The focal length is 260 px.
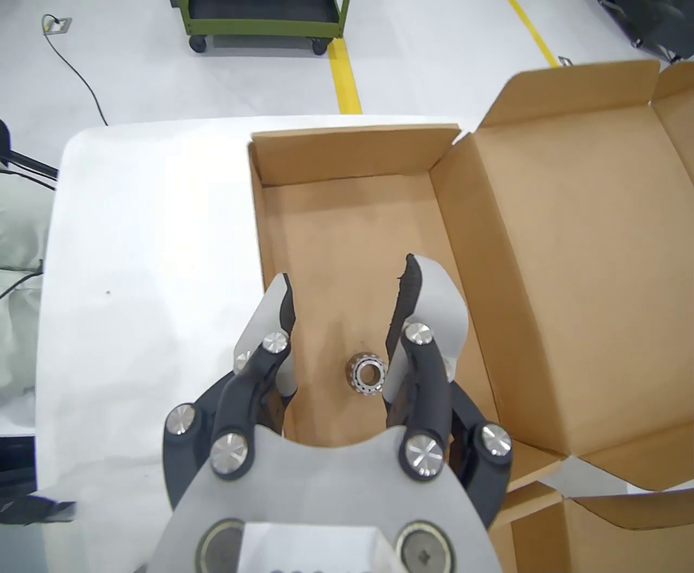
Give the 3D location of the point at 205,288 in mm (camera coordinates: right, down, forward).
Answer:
(-130, 13, 252)

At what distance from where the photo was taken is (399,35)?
1.244 m

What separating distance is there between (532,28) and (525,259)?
2.254 m

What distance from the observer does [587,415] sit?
18.7 cm

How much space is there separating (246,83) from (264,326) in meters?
1.321

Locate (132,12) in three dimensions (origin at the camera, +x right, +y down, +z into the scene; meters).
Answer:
(-0.978, -1.260, 1.097)

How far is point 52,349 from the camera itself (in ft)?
0.729

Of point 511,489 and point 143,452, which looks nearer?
point 511,489

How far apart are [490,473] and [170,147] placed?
372 millimetres

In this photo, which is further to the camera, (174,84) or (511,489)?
(174,84)

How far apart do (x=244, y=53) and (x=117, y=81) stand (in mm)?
537

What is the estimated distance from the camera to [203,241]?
0.864 ft

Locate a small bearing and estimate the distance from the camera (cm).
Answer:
(368, 372), 24.1 cm

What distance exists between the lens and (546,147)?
0.236m

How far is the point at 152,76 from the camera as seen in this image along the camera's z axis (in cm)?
101.7

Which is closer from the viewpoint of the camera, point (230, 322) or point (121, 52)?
point (230, 322)

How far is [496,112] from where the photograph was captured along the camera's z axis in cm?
23.3

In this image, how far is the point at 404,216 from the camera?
0.950ft
